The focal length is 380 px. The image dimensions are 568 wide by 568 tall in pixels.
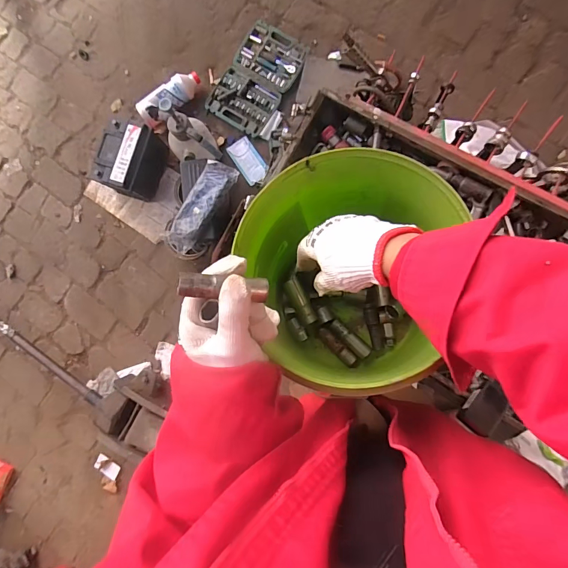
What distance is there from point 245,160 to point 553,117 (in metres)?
1.02

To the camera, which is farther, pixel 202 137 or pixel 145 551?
pixel 202 137

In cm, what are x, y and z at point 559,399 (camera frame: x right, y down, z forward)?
(17.2, 7.2, 23.9)

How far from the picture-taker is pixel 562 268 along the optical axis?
249mm

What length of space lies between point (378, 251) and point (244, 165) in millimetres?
1186

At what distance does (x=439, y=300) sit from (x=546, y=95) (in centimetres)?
134.6

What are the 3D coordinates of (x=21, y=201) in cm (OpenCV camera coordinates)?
(-101.5, -31.9, 146.7)

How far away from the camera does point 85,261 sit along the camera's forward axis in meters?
1.43

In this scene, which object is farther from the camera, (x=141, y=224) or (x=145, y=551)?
(x=141, y=224)

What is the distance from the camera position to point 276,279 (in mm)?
597

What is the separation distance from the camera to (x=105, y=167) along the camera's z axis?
4.146 feet

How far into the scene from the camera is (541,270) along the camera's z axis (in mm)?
253

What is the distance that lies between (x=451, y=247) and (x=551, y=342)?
89 mm

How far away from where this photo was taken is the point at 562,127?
3.982ft

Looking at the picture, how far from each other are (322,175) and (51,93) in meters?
1.52

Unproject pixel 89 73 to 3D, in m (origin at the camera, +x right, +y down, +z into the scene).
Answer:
(-0.742, -0.804, 1.450)

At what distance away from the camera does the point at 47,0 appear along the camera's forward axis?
4.881 feet

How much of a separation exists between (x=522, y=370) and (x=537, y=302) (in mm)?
47

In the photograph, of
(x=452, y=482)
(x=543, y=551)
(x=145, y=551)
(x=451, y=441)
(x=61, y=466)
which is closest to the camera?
(x=543, y=551)

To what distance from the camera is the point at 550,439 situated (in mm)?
244

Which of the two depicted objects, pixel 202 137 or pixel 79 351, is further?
pixel 79 351

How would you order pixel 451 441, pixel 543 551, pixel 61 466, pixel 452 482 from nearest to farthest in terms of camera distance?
pixel 543 551, pixel 452 482, pixel 451 441, pixel 61 466

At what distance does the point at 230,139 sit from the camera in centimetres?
138.0
